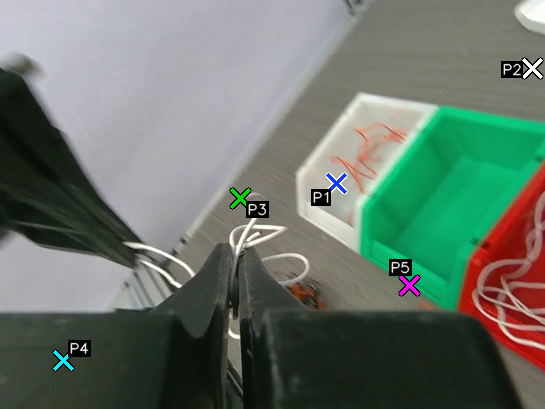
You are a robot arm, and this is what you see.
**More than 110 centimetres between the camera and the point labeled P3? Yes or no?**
no

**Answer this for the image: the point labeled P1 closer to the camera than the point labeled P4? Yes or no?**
no

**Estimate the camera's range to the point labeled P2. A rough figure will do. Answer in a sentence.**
From the viewpoint of this photo, the point labeled P2 is 47 centimetres away.

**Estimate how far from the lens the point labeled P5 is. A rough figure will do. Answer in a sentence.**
Looking through the camera, the point labeled P5 is about 38 centimetres away.

